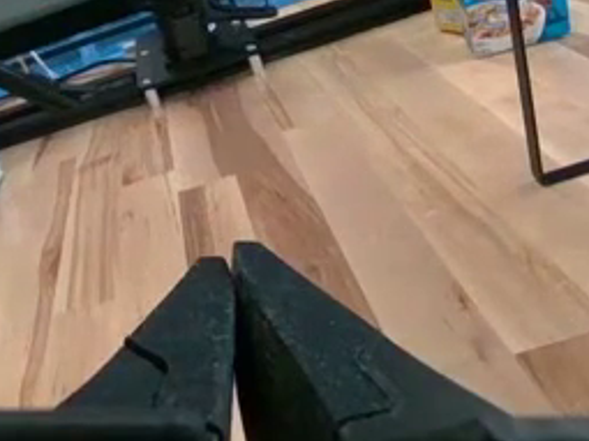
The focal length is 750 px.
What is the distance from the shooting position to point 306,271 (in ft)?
1.40

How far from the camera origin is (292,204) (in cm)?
49.4

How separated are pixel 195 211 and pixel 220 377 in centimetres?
45.2

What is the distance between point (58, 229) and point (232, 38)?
29.7 cm

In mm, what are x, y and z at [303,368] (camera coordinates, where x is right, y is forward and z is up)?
(0, 71, -13)

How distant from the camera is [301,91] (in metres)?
0.66

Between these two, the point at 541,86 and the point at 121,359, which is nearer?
the point at 121,359

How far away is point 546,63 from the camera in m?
0.58

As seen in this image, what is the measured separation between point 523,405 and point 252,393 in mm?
249

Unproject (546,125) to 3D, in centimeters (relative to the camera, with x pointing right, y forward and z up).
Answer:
(15.5, 50.1, 6.1)

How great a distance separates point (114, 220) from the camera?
53.5 cm

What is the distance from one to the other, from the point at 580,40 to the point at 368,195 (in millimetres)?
241

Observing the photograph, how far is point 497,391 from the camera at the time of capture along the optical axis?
325mm

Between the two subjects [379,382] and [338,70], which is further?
[338,70]

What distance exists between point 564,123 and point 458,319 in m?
0.19

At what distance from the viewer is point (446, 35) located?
685 mm

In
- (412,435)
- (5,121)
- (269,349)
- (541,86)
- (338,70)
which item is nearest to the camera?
(412,435)

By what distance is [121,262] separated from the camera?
48.0cm

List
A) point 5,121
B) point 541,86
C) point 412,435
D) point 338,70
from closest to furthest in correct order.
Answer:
point 412,435
point 541,86
point 338,70
point 5,121

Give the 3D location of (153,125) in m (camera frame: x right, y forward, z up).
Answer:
(-0.130, 0.676, 0.087)

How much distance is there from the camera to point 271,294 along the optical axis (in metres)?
0.09

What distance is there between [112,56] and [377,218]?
1.801 feet

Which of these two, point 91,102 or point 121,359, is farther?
point 91,102
